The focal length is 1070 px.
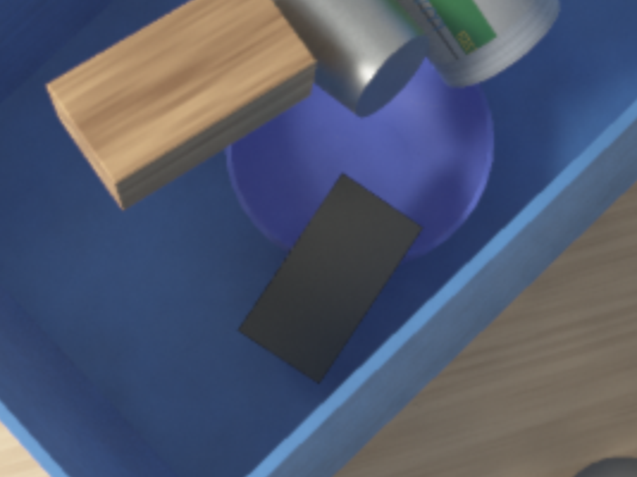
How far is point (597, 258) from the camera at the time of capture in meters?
0.597

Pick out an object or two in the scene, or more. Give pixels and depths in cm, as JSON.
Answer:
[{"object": "box", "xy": [330, 277], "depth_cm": 53.0}]

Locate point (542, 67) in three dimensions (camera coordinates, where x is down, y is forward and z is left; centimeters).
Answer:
(-9.8, 62.5, -13.0)

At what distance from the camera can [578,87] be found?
62.1 centimetres

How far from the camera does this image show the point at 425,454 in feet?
1.894

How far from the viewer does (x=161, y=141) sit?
42.8 cm

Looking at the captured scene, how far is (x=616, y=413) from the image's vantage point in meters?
0.574

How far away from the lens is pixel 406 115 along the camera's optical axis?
0.620 metres

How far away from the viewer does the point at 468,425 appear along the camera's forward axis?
0.579 metres

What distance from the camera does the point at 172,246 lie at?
616mm
